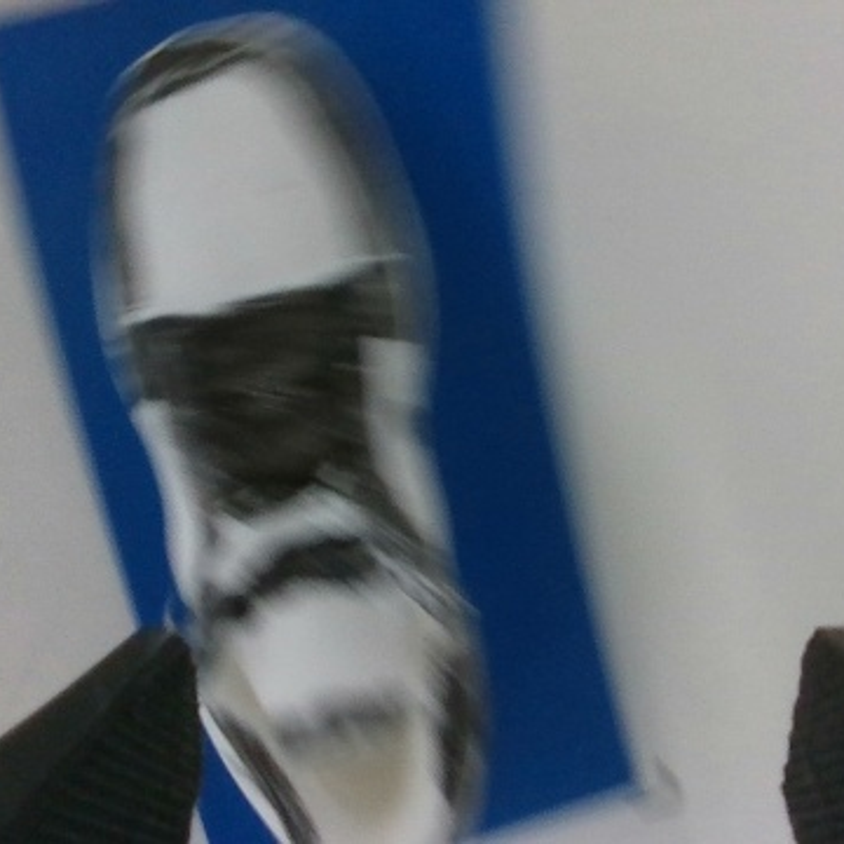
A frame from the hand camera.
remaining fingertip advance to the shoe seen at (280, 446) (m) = 0.064
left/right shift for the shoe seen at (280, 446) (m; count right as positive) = -0.034
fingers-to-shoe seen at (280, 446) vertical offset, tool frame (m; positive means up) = 0.005
